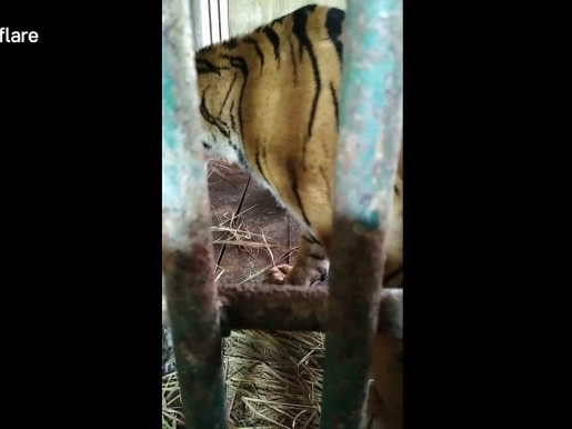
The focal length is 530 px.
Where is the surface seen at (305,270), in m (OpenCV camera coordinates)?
(0.07, 0.19, 1.82)

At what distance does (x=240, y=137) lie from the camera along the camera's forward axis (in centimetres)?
147

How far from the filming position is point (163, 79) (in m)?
0.47

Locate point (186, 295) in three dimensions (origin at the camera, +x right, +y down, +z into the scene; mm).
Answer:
(-97, 78, 511)

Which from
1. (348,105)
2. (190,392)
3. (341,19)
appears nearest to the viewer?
(348,105)

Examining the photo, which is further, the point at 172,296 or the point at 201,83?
the point at 201,83

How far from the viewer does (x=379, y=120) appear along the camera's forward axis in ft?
1.50

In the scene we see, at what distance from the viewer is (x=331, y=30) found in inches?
46.7

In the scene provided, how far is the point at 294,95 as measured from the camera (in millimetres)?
1260

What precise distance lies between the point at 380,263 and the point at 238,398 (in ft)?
2.08

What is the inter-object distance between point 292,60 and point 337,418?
0.95 m

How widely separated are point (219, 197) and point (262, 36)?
42.0 inches

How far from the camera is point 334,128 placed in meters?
1.18

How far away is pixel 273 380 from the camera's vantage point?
115cm

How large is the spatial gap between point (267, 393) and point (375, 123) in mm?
746

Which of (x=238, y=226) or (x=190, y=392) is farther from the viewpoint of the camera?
(x=238, y=226)

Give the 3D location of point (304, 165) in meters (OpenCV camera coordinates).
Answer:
(0.05, -0.12, 1.27)

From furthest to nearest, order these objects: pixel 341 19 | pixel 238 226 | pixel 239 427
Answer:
pixel 238 226 → pixel 341 19 → pixel 239 427

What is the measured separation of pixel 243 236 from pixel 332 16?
1093 mm

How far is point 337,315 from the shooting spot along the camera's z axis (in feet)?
1.67

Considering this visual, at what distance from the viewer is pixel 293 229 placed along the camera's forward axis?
2.20 meters

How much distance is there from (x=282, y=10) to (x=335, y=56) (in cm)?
51

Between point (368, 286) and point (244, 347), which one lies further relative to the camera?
point (244, 347)
